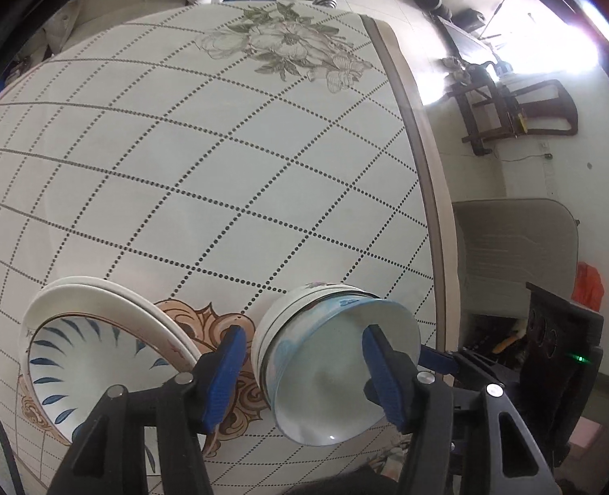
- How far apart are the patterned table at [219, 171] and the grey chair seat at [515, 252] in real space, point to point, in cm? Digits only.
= 84.2
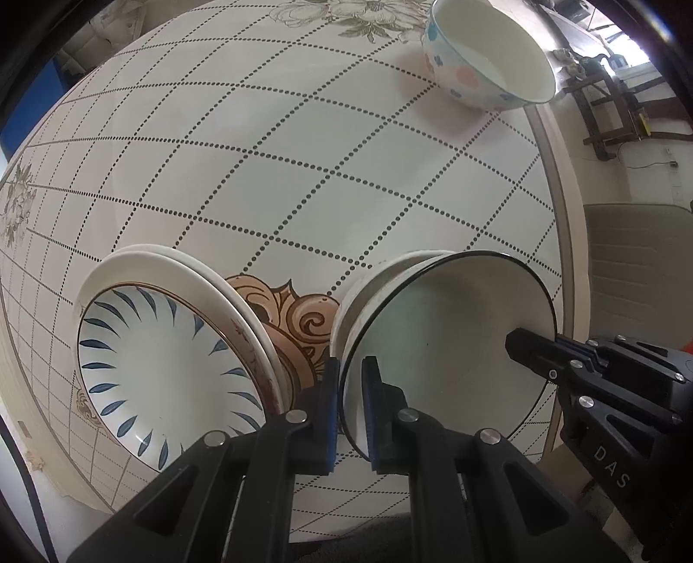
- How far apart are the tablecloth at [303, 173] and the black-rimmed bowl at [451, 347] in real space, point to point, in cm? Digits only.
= 15.5
